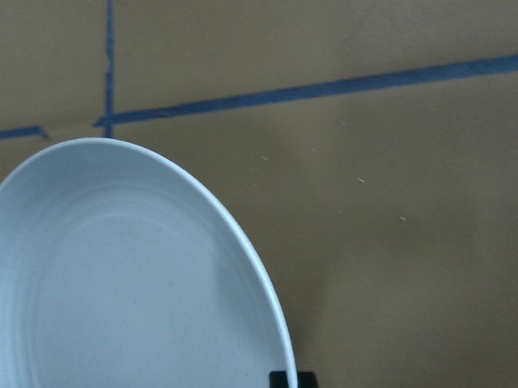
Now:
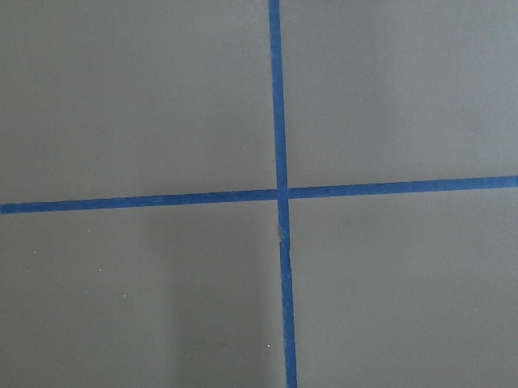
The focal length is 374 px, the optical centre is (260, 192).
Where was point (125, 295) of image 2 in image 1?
[405, 217]
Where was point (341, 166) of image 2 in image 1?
out of view
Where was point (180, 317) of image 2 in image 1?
[507, 254]
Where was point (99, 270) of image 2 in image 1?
[364, 180]
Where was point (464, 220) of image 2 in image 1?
out of view
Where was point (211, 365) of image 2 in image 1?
out of view
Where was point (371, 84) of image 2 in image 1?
out of view
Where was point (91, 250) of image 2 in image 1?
[351, 152]
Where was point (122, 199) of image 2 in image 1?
[400, 75]
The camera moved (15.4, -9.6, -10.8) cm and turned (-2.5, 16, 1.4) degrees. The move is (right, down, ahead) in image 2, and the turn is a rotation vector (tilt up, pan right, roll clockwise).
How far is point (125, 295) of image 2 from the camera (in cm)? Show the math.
Same point in image 1: (405, 217)
Lens distortion: small
With the camera's turn undone = (405, 217) rotated by (2.5, -16, -1.4) degrees = (294, 197)
Parallax in x = 294 - 125 = 169 px
Pixels from centre = 294 - 260 = 34 px
Depth = (focal length * move right - pixels from centre * move ahead) / parallax = (374 * 15.4 - 34 * (-10.8)) / 169 = (5759.6 - (-367.2)) / 169 = 6126.8 / 169 = 36.3 cm
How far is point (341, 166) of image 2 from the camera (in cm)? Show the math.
Same point in image 1: out of view, so can't triangulate
Depth: about 34.7 cm
